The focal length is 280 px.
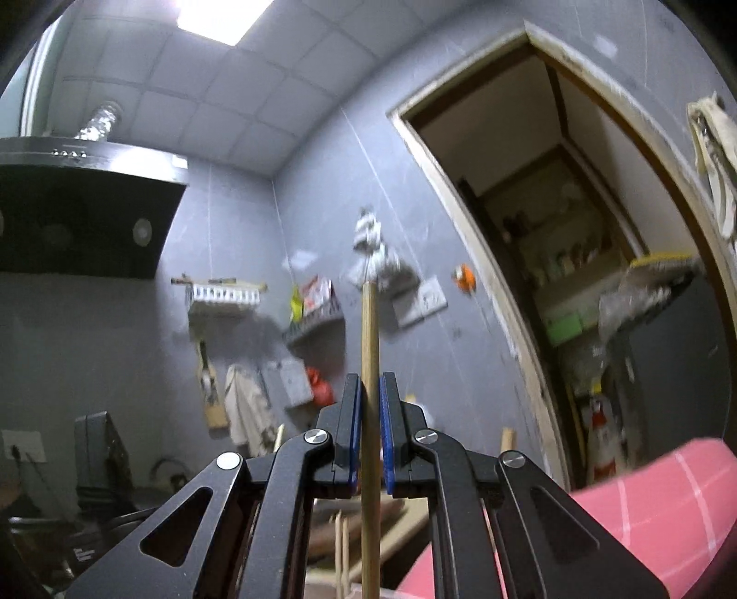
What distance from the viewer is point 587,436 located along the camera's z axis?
1189 millimetres

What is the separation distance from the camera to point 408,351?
85.9cm

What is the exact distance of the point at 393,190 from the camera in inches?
36.19

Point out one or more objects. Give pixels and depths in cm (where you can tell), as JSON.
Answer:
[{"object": "thicker brown chopstick", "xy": [370, 341], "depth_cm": 13.4}, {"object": "black range hood", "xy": [78, 221]}]

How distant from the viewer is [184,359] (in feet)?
2.487

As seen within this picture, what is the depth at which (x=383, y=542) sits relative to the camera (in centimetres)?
39.9

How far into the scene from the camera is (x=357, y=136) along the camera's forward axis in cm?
104.1

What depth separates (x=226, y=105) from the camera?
931 millimetres

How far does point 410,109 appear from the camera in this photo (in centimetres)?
89.8

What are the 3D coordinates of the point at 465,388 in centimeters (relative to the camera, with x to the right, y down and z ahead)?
(28.0, 22.6, 73.6)

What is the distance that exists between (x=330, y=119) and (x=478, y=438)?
1.465 meters

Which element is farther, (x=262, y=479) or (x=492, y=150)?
(x=492, y=150)

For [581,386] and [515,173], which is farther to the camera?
[515,173]

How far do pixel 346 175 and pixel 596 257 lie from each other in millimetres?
1681

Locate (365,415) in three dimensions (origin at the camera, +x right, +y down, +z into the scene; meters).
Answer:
(0.000, 0.043, 0.107)

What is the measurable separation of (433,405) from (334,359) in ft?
1.415

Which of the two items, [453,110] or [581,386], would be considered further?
[581,386]

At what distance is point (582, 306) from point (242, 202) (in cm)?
214.5
